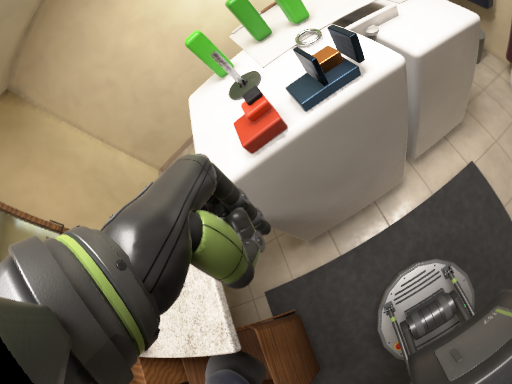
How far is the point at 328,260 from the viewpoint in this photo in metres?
1.231

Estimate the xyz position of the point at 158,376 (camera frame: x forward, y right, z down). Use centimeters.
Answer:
(75.1, -54.5, 103.2)

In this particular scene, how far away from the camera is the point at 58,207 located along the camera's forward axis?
1.285 meters

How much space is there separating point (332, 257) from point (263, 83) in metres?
1.075

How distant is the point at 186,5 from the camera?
131.8 cm

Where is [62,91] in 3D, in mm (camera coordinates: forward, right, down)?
(1397, -2131, -1107)

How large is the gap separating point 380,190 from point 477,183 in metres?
0.713

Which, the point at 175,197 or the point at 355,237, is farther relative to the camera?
the point at 355,237

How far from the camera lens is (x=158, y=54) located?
1.626 m

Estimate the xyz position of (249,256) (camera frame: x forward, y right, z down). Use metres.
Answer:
(0.132, -0.004, 0.042)

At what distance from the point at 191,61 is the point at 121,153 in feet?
4.914

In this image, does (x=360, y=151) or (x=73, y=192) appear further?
(x=73, y=192)

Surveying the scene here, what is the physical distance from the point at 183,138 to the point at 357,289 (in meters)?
2.538

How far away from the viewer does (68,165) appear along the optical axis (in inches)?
61.05

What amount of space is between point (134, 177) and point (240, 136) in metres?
2.352

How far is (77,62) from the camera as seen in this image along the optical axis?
4.171 ft

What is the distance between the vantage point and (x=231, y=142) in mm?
654

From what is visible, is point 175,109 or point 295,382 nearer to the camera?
point 295,382

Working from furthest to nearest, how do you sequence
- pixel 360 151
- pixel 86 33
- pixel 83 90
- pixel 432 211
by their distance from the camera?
pixel 83 90
pixel 86 33
pixel 432 211
pixel 360 151

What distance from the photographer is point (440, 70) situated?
1.709 feet

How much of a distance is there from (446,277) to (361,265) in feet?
1.759

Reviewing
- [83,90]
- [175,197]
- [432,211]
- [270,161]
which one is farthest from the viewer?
[83,90]

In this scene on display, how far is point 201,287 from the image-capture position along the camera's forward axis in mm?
624
